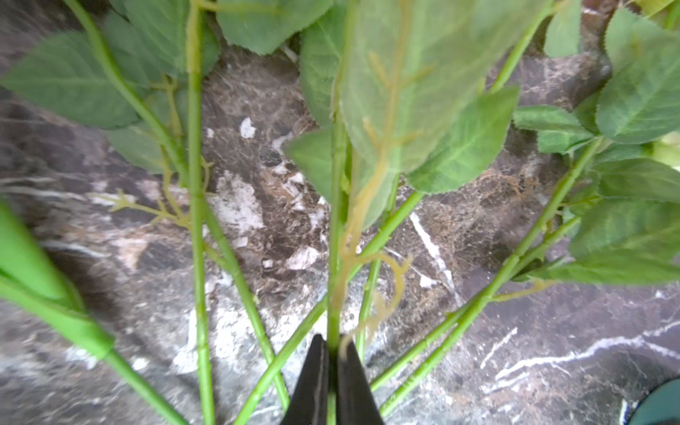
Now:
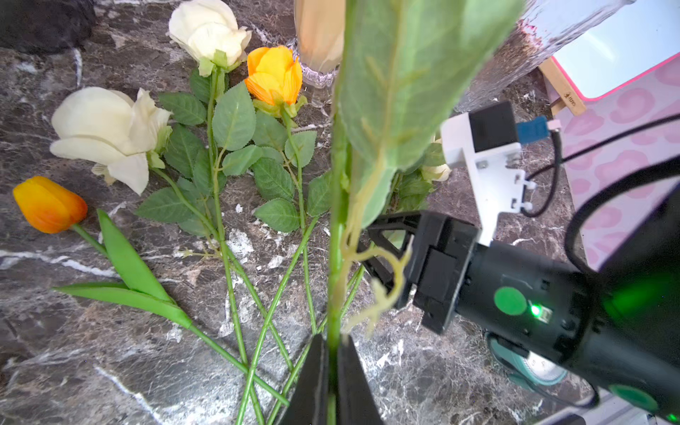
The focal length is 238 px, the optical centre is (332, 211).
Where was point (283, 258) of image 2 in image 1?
[318, 255]
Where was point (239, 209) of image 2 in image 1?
[248, 132]
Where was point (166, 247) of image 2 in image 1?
[78, 177]
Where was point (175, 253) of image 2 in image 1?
[97, 196]
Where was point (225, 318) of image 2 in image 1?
[187, 342]
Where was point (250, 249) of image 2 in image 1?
[256, 222]
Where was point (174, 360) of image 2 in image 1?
[79, 397]
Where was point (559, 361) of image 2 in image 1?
moved
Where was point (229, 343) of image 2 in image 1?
[191, 385]
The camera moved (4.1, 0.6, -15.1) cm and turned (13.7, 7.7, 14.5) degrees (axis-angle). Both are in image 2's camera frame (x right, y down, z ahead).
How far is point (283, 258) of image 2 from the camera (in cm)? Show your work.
Match in image 1: (318, 255)
Lens distortion: small
Corrected for the turn = (318, 255) rotated by (-13.7, -7.7, -14.5) degrees = (304, 325)
Disparity in y = 325 - 258 = 67 px
Pixels from centre = 325 - 211 = 114 px
Depth = (focal length * move down - pixels from centre * move ahead) / disparity = (238 * 0.6 - 114 * (-15.1)) / 67 = (142.8 - (-1721.4)) / 67 = 1864.2 / 67 = 27.8 cm
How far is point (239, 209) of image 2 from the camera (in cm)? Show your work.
Match in image 1: (248, 132)
Lens distortion: small
Corrected for the turn = (248, 132) rotated by (-13.7, -7.7, -14.5) degrees = (204, 216)
Disparity in x = 204 - 239 = -35 px
Pixels from centre = 204 - 332 = -128 px
Depth = (focal length * move right - pixels from centre * move ahead) / disparity = (238 * 4.1 - (-128) * (-15.1)) / (-35) = (975.8 - 1932.8) / (-35) = -957 / (-35) = 27.3 cm
